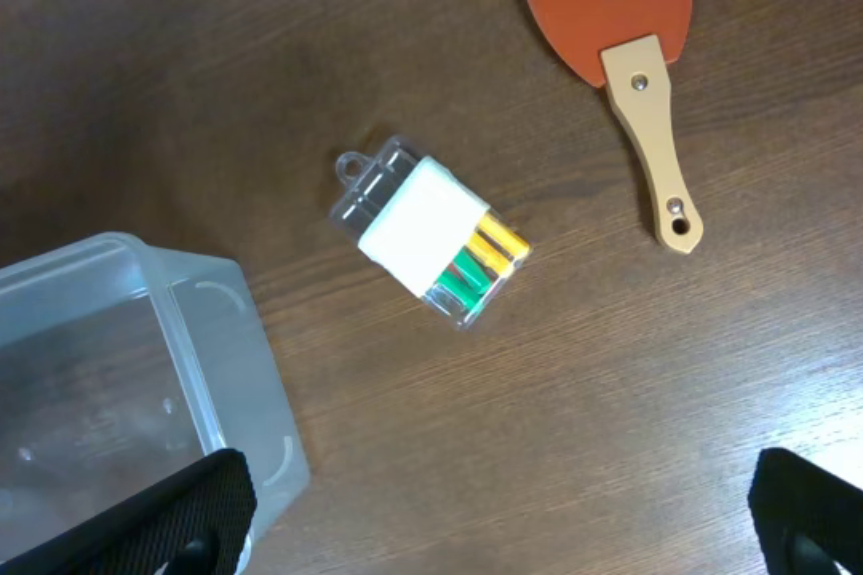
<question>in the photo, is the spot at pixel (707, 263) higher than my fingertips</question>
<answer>yes</answer>
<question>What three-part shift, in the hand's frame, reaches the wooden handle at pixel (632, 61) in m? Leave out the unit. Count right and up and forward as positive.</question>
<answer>0.081, 0.065, 0.265</answer>
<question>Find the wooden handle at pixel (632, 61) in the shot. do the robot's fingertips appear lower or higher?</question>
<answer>lower</answer>
